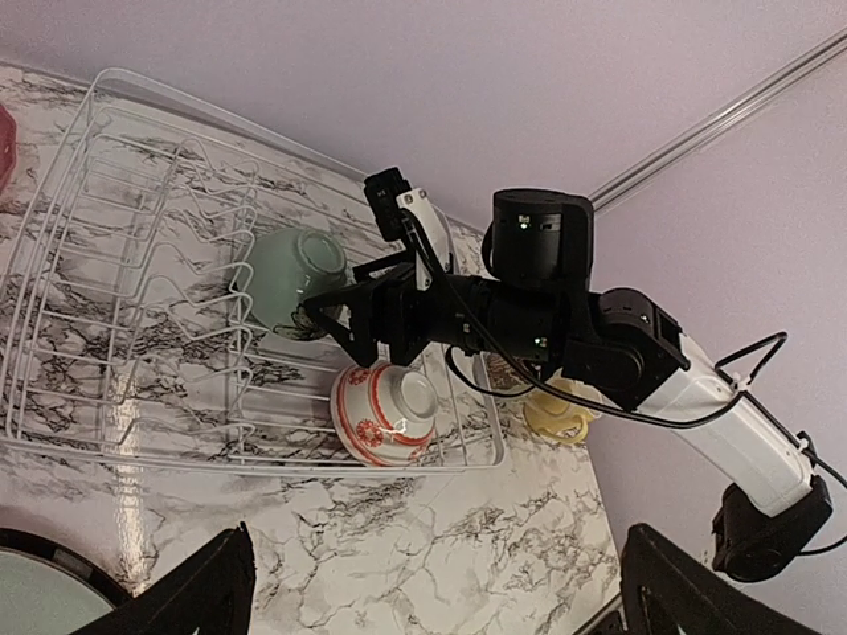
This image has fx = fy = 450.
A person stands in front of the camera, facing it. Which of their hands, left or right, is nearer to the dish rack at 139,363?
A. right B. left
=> A. right
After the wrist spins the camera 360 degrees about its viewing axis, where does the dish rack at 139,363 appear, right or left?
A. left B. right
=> A. left
